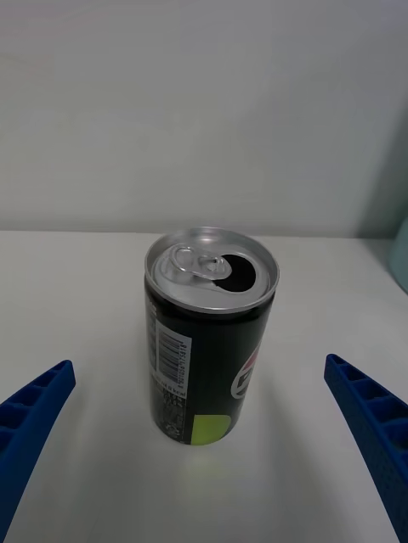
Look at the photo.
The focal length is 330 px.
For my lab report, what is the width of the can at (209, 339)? 5 cm
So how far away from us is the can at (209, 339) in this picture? 12 cm
